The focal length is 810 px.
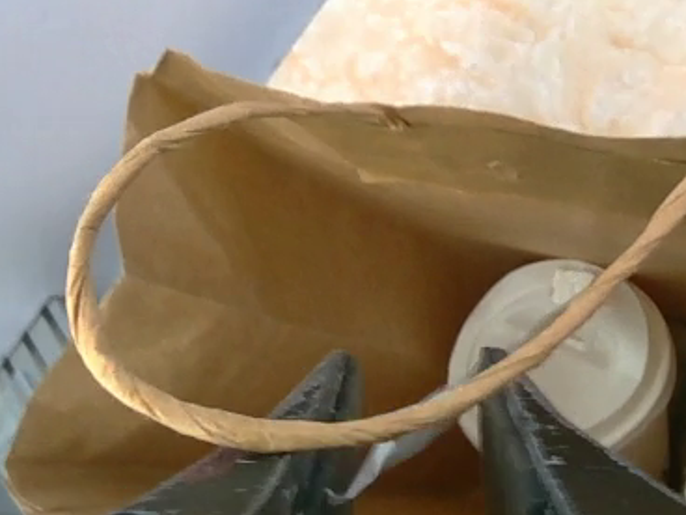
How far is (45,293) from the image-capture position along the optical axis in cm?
72.8

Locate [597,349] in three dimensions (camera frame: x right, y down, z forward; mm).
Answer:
(96, 35, 294)

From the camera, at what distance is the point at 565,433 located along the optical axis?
100mm

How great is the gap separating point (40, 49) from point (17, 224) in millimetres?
148

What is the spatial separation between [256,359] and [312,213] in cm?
5.0

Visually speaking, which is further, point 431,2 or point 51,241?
point 51,241

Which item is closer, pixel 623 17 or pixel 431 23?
pixel 623 17

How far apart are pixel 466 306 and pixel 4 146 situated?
0.435 meters

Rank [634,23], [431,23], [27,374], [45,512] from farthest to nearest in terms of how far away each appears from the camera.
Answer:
1. [27,374]
2. [431,23]
3. [634,23]
4. [45,512]

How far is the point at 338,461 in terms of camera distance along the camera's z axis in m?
0.112

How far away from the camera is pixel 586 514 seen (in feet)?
0.248

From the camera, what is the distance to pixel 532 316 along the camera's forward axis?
0.308 meters

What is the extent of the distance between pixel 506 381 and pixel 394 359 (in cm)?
18.0

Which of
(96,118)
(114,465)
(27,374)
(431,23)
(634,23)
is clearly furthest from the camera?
(27,374)

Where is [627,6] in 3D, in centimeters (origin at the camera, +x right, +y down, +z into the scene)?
(17.9, -15.8, 48.9)

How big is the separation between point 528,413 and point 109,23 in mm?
580

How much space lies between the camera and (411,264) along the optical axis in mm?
300

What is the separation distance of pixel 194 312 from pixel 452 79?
359 mm

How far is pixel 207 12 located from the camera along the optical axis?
0.656 m

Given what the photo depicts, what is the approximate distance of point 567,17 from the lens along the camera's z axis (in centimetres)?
51.3

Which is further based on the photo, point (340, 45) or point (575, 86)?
point (340, 45)

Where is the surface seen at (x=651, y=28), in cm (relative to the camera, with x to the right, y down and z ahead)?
(19.0, -14.0, 47.5)

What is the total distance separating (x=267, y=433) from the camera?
0.103 m
